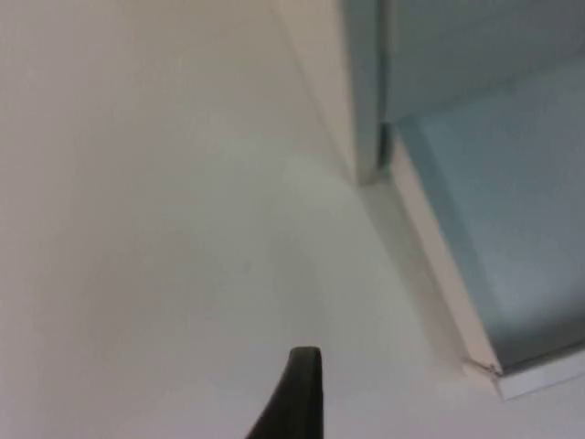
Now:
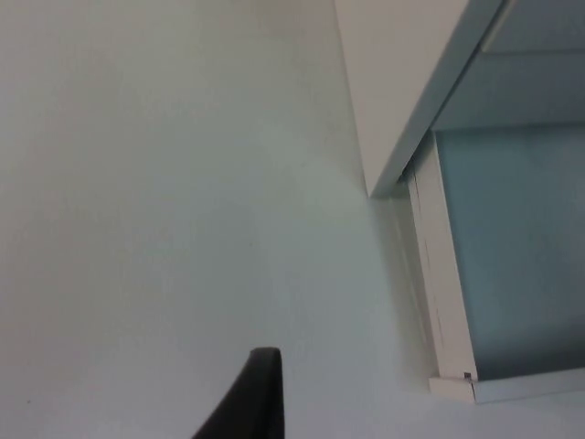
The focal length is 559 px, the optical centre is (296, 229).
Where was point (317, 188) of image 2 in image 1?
[301, 193]
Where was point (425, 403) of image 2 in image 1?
[462, 391]
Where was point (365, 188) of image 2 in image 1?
[350, 179]
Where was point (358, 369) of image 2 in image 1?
[386, 372]
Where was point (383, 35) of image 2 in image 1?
[309, 29]
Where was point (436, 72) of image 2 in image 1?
[354, 84]
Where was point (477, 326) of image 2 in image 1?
[501, 296]
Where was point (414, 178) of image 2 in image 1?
[393, 162]
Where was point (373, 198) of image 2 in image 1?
[361, 186]
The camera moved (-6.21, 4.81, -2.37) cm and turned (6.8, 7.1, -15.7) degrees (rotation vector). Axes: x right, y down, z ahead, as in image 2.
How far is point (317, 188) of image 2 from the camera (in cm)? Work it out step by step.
Match in image 1: (301, 193)
Lens distortion: small
Without the rotation = (301, 193) rotated by (-6.8, -7.1, 15.7) degrees = (233, 252)
Parallax in x = 233 - 317 = -84 px
Pixels from centre = 233 - 296 = -63 px
Depth = (focal length · move right - pixels from centre · move ahead) / parallax = (559 · (-6.21) - (-63) · (-2.37)) / (-84) = (-3471.39 - 149.31) / (-84) = -3620.7 / (-84) = 43.1 cm
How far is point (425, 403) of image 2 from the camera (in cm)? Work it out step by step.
Match in image 1: (462, 391)
Lens distortion: small
Without the rotation = (462, 391) rotated by (-6.8, -7.1, 15.7) degrees = (336, 491)
Parallax in x = 336 - 425 = -89 px
Pixels from centre = 336 - 296 = 40 px
Depth = (focal length · move right - pixels from centre · move ahead) / parallax = (559 · (-6.21) - 40 · (-2.37)) / (-89) = (-3471.39 - (-94.8)) / (-89) = -3376.59 / (-89) = 37.9 cm
